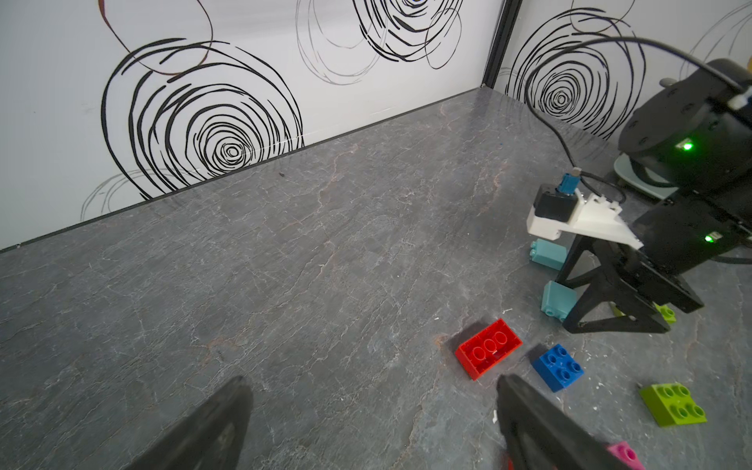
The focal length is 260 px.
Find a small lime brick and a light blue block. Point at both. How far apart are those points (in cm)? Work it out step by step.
Small lime brick: pixel (667, 398), depth ≈ 25.5 cm
Light blue block: pixel (560, 297), depth ≈ 32.7 cm
Gap across the image ≈ 9.3 cm
Depth gap = 32.7 - 25.5 = 7.2 cm
Distance = √(gap across the image² + depth gap²) = √(9.3² + 7.2²) = 11.8 cm
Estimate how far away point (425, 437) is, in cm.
24.7
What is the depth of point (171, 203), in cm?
43.4
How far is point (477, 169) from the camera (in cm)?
51.9
